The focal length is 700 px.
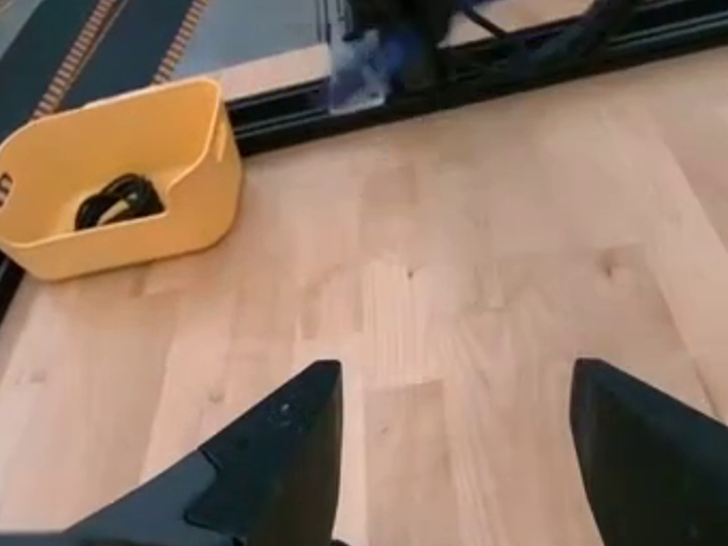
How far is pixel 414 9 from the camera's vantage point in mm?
301

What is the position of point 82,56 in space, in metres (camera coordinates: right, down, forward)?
(-1.242, -0.955, 3.108)

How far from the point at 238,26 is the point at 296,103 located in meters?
2.456

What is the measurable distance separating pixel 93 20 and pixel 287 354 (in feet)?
11.250

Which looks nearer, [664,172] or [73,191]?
[664,172]

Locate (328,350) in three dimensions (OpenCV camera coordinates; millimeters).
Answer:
(-23, 50, 454)

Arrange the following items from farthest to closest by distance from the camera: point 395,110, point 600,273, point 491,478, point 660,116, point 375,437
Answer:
point 395,110 > point 660,116 > point 600,273 > point 375,437 > point 491,478

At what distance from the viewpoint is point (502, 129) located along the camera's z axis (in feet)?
1.854

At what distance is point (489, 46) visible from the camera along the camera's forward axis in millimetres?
622

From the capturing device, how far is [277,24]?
111.17 inches

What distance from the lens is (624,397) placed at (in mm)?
88

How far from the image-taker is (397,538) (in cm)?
35.3

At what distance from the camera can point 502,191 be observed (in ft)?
1.684

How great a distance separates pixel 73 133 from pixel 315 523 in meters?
0.604

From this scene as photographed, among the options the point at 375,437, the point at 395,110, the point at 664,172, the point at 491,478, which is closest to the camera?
the point at 491,478

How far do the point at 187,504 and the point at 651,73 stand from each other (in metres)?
0.592

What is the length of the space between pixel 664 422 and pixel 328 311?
1.319ft

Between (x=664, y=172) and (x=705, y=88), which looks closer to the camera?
(x=664, y=172)

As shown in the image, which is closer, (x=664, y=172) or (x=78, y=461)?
(x=78, y=461)

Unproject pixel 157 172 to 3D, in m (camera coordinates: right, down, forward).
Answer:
(-0.187, -0.091, 0.636)

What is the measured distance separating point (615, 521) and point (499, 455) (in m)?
0.292

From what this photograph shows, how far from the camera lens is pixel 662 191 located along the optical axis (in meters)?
0.469

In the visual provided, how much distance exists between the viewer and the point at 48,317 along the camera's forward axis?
0.555m
